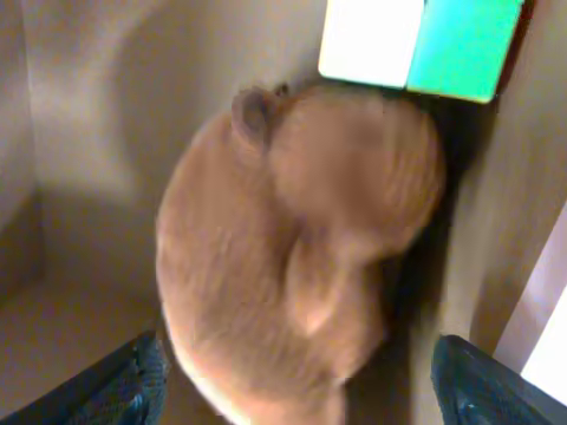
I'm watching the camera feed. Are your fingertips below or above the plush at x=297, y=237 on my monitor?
Below.

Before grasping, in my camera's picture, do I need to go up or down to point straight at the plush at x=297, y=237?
Up.

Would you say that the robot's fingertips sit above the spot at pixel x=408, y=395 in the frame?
Yes.

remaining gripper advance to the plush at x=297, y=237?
24 millimetres.

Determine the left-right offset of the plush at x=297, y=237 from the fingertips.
Left: 2 millimetres.

